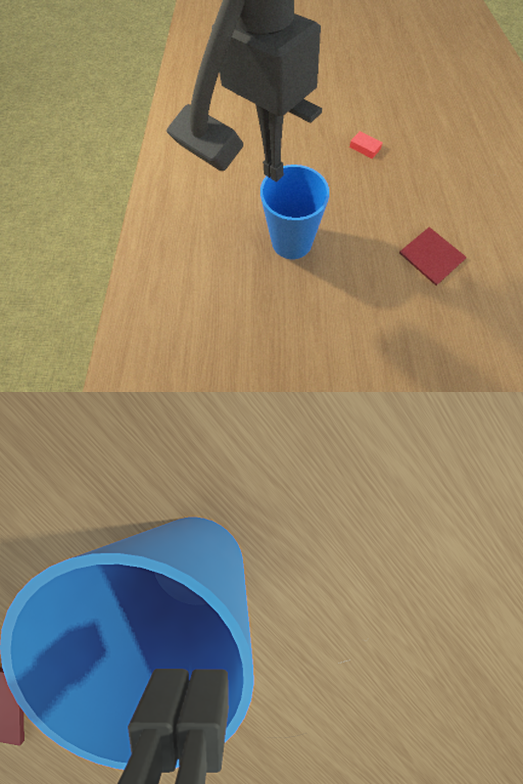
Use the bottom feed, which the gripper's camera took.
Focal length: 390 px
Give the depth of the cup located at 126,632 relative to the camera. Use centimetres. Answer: 17 centimetres
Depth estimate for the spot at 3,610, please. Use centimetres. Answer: 23 centimetres
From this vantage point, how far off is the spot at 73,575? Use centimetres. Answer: 12 centimetres
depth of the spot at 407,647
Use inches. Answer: 9 inches
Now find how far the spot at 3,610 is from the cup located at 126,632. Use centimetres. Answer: 11 centimetres
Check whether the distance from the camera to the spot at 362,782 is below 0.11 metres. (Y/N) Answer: N
